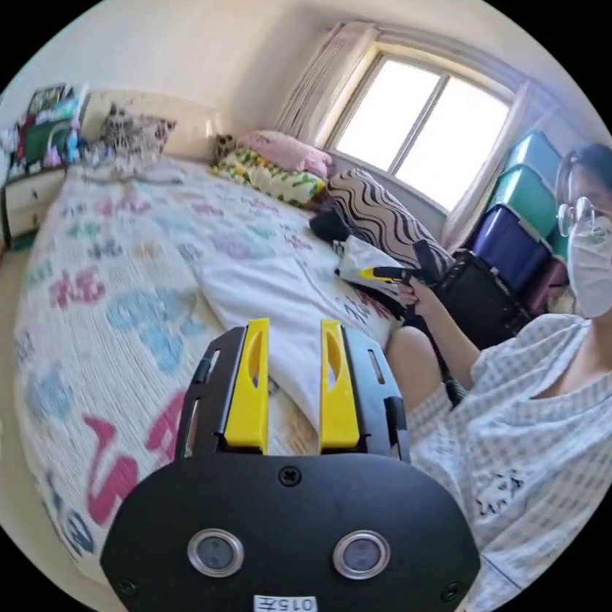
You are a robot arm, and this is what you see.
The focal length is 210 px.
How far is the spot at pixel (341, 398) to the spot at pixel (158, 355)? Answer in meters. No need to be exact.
0.29
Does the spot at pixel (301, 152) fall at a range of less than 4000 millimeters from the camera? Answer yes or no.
Yes.
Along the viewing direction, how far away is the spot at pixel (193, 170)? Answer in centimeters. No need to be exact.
130
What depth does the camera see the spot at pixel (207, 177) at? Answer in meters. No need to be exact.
1.23
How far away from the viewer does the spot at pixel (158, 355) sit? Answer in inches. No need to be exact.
10
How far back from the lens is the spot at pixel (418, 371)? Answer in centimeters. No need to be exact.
54
